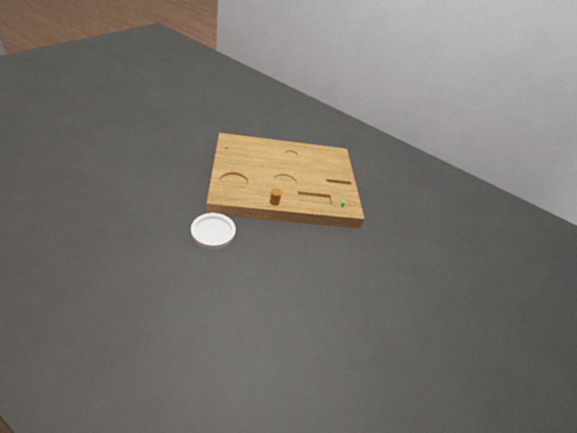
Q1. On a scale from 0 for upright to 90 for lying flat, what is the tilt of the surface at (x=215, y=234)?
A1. 90 degrees.

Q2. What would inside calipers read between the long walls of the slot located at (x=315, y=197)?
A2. 2 cm.

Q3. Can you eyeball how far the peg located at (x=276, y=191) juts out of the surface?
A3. 2 cm.

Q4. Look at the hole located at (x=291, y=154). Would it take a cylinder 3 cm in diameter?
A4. No.

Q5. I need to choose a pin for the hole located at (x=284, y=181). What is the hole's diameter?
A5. 4 cm.

